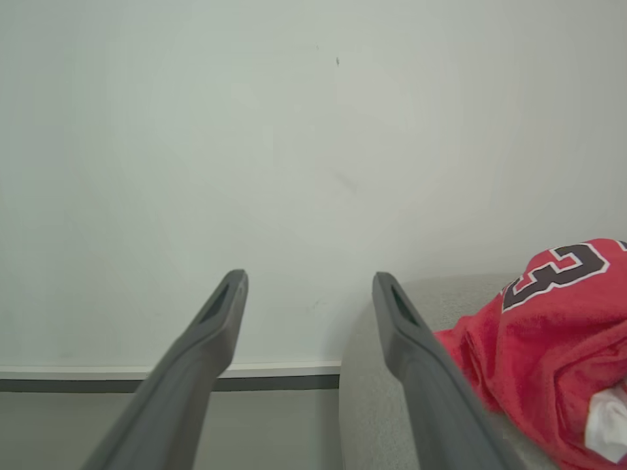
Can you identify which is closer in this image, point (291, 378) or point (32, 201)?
point (32, 201)

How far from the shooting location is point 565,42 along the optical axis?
0.416 meters

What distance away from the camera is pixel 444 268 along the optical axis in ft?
1.794

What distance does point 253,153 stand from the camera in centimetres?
46.7

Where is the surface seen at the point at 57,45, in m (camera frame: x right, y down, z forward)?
(-0.324, -0.240, 0.407)

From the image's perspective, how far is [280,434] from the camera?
556 mm

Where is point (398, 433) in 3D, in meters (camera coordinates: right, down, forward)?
(0.069, 0.162, 0.246)

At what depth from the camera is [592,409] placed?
0.163m

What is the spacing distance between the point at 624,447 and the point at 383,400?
0.562 ft

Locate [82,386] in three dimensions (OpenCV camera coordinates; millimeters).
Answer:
(-482, 314, 628)

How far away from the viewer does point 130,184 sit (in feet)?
1.565

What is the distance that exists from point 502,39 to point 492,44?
1.3 centimetres

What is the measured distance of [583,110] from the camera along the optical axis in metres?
0.447

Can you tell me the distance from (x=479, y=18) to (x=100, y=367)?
85.3 centimetres

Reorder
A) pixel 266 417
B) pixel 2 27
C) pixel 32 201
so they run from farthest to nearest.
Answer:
1. pixel 266 417
2. pixel 32 201
3. pixel 2 27

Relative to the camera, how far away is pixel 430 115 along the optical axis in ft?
1.484

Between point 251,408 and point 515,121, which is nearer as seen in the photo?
point 515,121

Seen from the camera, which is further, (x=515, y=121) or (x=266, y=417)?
(x=266, y=417)

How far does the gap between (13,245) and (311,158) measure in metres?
0.505

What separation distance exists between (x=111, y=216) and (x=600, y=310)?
58.2 centimetres

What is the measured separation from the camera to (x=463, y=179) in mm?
488

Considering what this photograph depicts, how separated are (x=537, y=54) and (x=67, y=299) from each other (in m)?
0.817

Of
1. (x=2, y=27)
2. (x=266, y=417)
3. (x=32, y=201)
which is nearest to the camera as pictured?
(x=2, y=27)
